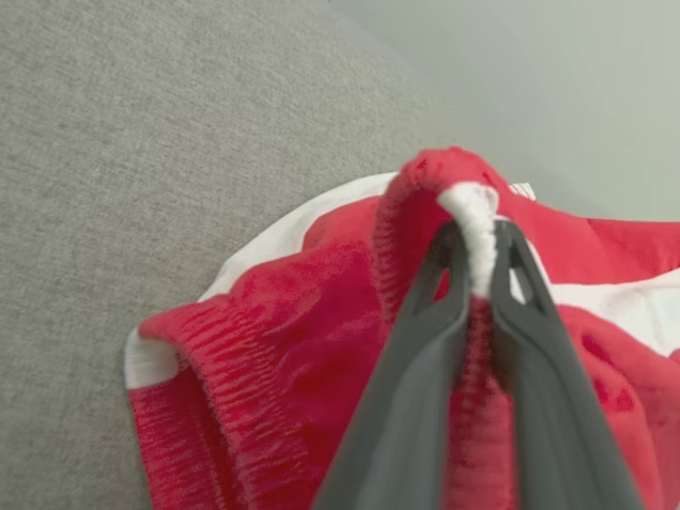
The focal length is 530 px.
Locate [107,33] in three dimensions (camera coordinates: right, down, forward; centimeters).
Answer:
(-8.6, -8.4, 21.2)

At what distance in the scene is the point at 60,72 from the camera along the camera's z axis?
19.2 cm

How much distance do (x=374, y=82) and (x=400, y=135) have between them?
4.3 centimetres

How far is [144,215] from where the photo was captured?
18.6cm

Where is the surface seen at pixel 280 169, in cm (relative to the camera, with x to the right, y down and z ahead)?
(-2.4, -3.7, 23.3)

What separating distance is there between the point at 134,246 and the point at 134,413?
50mm

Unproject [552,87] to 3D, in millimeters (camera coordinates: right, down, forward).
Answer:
(334, -268, 764)

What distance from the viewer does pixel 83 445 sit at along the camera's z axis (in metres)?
0.15

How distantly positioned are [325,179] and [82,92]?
9.9 cm

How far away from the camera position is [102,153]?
0.614 feet

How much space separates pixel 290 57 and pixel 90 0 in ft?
0.32

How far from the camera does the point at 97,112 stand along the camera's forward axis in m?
0.19

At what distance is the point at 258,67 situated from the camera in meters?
0.26

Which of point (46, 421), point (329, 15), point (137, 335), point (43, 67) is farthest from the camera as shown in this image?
point (329, 15)

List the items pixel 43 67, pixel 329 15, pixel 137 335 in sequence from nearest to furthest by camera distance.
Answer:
pixel 137 335
pixel 43 67
pixel 329 15

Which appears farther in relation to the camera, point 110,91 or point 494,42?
point 494,42

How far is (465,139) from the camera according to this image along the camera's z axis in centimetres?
37.7

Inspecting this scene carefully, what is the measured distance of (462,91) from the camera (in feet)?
2.54

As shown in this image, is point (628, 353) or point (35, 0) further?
point (35, 0)

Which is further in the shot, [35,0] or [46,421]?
[35,0]

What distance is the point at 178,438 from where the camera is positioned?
16.2cm

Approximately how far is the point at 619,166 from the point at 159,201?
94.7cm

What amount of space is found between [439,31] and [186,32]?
0.54 m
